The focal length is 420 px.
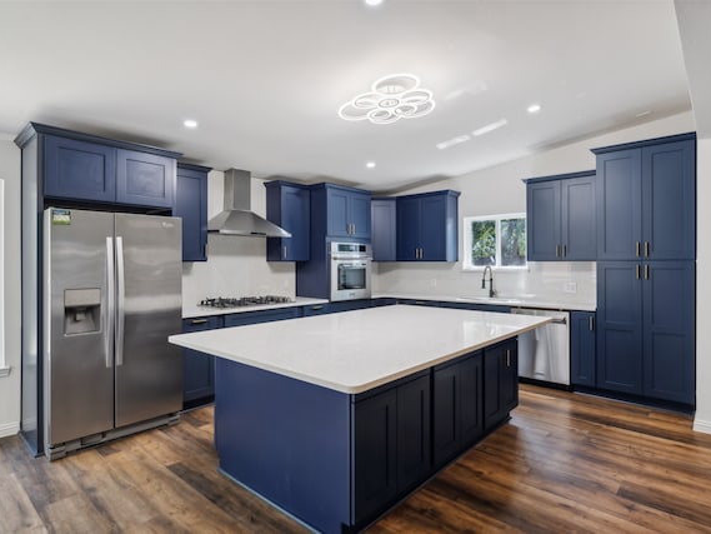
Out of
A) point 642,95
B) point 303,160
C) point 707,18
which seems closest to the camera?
point 707,18

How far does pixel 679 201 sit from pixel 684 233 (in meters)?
0.27

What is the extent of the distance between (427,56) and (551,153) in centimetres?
295

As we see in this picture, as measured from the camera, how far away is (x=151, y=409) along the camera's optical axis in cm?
335

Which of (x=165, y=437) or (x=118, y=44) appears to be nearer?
(x=118, y=44)

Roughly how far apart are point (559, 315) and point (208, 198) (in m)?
3.88

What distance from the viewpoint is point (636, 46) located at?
2761 millimetres

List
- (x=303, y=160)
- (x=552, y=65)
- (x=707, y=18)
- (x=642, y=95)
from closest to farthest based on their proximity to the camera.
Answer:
(x=707, y=18) → (x=552, y=65) → (x=642, y=95) → (x=303, y=160)

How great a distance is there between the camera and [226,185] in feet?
15.5

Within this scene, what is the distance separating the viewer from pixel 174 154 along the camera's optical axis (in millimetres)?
3608

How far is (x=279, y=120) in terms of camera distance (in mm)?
3479

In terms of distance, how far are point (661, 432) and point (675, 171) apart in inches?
85.6

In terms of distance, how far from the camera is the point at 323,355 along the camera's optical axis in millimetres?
2041

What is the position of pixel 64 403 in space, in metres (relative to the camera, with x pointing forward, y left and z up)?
(2.92, 2.03, -0.95)

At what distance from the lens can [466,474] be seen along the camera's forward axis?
261cm

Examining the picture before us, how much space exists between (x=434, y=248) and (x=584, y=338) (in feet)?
7.13

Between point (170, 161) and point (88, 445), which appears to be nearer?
point (88, 445)

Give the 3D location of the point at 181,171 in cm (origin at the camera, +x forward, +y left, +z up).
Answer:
(407, 169, 92)

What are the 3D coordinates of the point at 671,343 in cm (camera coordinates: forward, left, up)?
(367, -277, -67)

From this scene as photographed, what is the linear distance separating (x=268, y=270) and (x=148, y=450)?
2.59 metres

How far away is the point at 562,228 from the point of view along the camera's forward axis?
4.51 m

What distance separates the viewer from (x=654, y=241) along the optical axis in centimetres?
374
